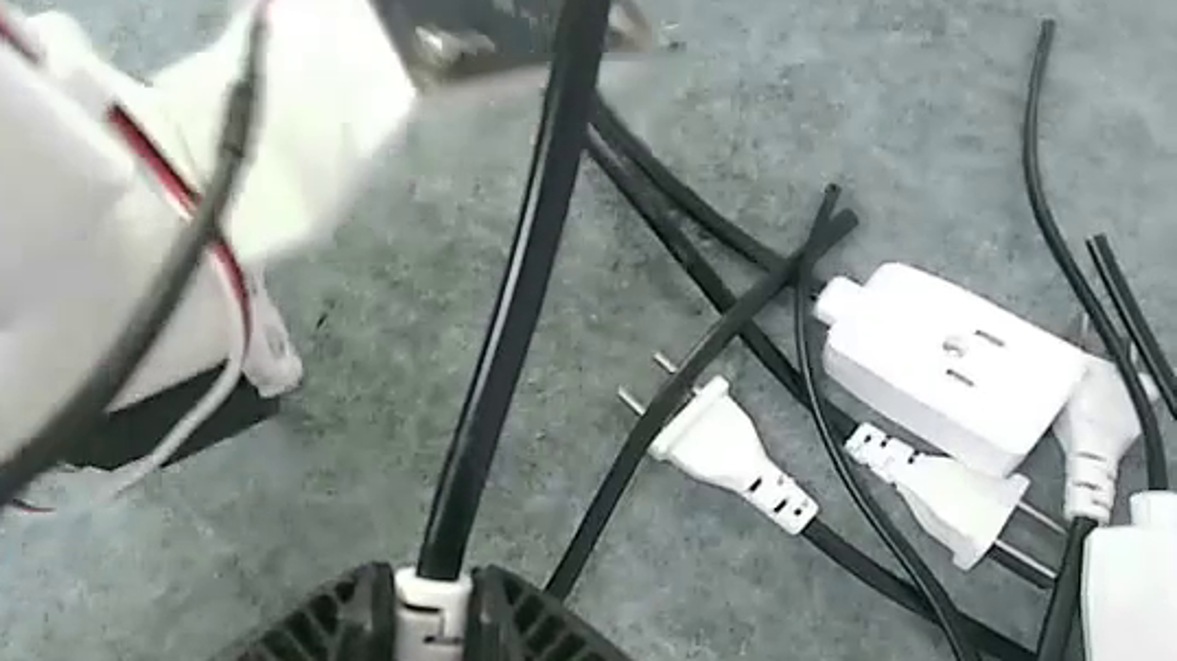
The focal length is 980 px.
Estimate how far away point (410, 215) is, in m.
0.26
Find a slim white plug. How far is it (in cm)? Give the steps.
Pixel: (712, 443)
Endpoints: (681, 411), (807, 522)
Size in the image = sqrt((807 - 681)**2 + (522 - 411)**2) = 168 px
Actual size ~ 3.9 cm
Distance = focal length * actual size / size in the image = 980 * 3.9 / 168 = 22.8 cm
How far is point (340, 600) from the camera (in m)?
0.12
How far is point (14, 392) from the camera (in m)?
0.14
